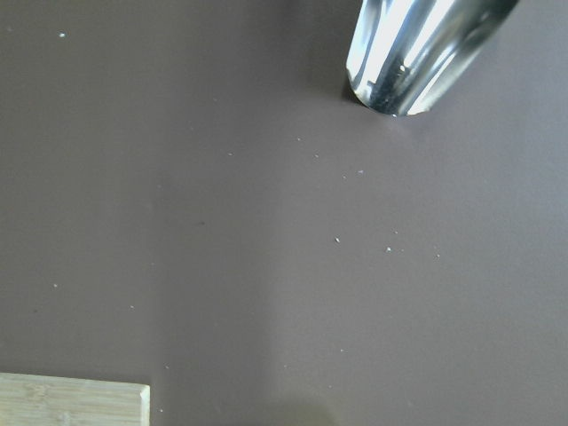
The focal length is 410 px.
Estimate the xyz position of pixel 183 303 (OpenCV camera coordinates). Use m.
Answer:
(-0.082, 0.074, 0.330)

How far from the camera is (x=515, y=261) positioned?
0.314 meters

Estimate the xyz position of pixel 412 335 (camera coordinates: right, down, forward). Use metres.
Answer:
(0.100, 0.097, 0.322)

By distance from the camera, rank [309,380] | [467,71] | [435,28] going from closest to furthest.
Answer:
[435,28] < [467,71] < [309,380]

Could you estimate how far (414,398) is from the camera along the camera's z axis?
32.5cm

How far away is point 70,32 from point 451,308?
1.208 feet

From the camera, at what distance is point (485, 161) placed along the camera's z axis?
0.311 m

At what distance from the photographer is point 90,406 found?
330mm

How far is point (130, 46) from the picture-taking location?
1.049ft

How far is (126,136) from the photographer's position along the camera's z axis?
0.324 meters

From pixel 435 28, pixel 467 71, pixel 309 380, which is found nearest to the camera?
pixel 435 28

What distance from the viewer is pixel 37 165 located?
0.329 meters

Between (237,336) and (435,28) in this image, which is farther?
(237,336)

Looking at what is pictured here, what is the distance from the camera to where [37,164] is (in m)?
0.329

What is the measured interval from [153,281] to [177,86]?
156mm

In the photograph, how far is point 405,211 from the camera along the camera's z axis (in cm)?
31.6

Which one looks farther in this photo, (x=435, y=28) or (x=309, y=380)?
(x=309, y=380)

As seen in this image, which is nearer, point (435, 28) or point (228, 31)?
point (435, 28)

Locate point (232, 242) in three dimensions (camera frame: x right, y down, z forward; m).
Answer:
(-0.041, 0.025, 0.325)

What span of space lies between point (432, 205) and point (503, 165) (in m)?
0.060

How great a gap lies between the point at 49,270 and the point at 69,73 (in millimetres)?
159

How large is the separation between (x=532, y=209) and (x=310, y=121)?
0.182 meters

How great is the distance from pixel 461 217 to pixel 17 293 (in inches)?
14.25
